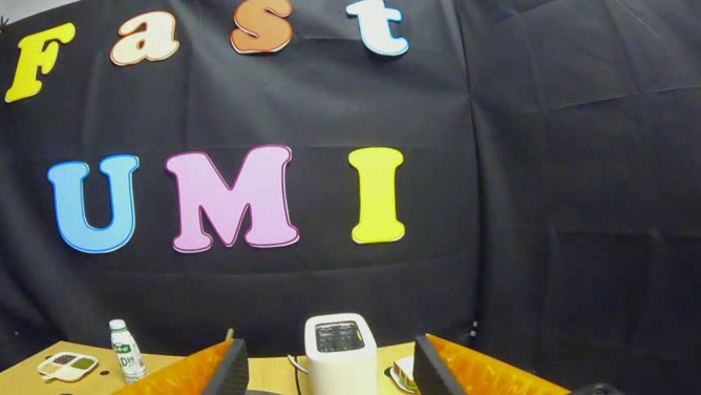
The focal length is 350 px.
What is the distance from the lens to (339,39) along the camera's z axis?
3.426ft

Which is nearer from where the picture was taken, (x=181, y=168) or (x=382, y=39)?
(x=181, y=168)

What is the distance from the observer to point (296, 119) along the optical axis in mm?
990

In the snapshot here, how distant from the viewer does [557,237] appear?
820 mm

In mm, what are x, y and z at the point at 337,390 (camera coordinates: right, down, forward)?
(-16, 392, 510)

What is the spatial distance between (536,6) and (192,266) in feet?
4.743

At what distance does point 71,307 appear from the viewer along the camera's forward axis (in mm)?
774

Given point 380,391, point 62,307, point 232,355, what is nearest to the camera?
point 232,355

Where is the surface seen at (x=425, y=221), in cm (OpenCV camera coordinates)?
(24.4, 8.7, 106.8)

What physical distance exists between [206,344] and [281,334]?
0.250 metres

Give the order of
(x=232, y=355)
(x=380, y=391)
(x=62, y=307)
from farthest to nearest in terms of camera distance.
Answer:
(x=62, y=307) → (x=380, y=391) → (x=232, y=355)

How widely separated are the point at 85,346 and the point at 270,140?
96.2 centimetres

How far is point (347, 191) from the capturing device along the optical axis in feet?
3.334

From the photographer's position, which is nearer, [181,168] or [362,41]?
[181,168]

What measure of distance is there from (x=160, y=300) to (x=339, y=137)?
2.673 ft

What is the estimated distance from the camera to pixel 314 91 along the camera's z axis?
1009mm

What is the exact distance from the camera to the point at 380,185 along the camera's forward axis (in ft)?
3.401

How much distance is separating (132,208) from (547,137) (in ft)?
4.158

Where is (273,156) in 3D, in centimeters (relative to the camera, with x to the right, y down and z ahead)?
(-22.8, -14.0, 97.0)

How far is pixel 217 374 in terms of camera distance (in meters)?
0.102

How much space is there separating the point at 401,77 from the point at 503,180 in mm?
524

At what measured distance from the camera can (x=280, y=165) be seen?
974 mm

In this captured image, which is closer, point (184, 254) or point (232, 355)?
point (232, 355)
